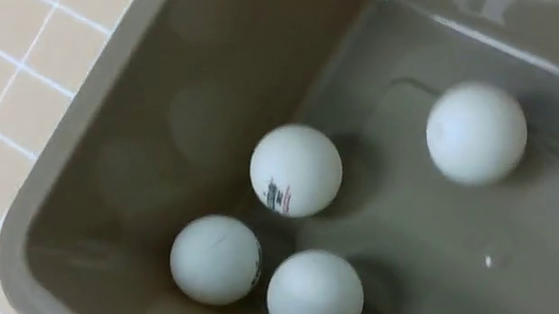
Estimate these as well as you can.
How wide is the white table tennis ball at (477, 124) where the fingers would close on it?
1.5 inches
